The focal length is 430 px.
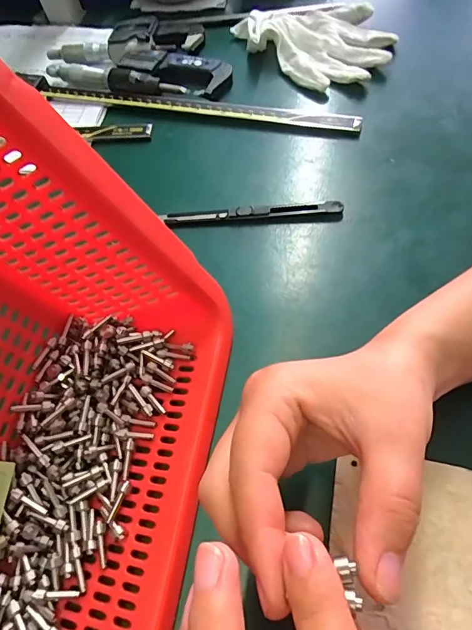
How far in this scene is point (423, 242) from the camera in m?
0.308

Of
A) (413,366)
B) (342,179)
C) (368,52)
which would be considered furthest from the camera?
(368,52)

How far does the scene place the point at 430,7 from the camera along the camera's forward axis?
42.7 cm

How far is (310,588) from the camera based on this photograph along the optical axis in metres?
0.126

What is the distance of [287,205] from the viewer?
0.332m

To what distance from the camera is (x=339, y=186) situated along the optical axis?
0.340m

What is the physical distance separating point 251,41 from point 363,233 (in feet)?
0.717

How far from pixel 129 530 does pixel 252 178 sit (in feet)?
0.874

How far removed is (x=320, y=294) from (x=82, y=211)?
0.166 metres

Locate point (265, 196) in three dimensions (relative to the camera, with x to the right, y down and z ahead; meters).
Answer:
(0.023, -0.094, 0.340)

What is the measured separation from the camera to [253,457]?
15.6cm

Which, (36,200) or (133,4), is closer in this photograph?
(36,200)

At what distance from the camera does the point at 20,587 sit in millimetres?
225

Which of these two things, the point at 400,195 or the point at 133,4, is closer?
the point at 400,195

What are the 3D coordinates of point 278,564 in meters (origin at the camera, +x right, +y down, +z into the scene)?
(0.014, 0.080, 0.138)

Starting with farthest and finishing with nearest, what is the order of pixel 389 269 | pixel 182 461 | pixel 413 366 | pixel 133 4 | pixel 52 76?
pixel 133 4
pixel 52 76
pixel 389 269
pixel 182 461
pixel 413 366

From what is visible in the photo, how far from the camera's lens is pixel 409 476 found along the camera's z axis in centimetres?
14.7

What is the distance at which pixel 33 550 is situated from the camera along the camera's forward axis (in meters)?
0.234

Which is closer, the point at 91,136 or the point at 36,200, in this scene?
the point at 36,200

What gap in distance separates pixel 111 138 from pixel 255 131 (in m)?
0.129

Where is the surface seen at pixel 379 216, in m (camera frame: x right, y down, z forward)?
(0.108, -0.075, 0.326)

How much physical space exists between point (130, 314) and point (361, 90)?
0.952ft

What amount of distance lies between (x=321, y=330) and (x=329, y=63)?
265mm
